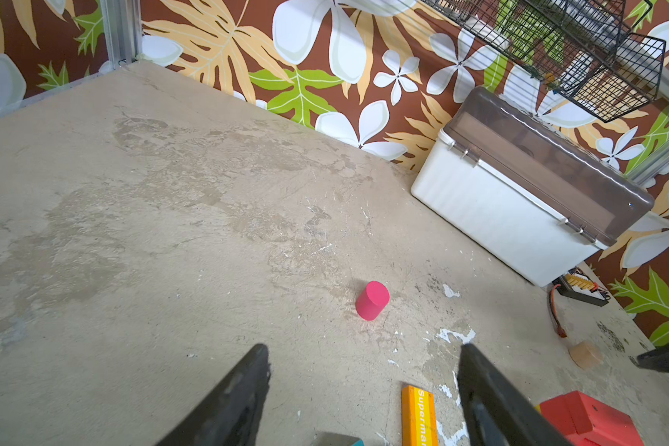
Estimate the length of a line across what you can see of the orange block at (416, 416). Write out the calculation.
Physical size ~ 3.1 cm
Edges: (402, 416), (435, 416)
Apparent size = 435 - 402 = 33 px
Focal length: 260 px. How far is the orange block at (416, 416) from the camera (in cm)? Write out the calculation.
Depth = focal length * physical size / apparent size = 260 * 3.1 / 33 = 24.4 cm
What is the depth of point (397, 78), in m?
0.548
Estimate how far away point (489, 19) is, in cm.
46.5
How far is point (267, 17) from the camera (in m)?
0.477
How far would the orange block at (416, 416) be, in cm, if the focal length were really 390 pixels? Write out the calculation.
Depth = focal length * physical size / apparent size = 390 * 3.1 / 33 = 36.6 cm
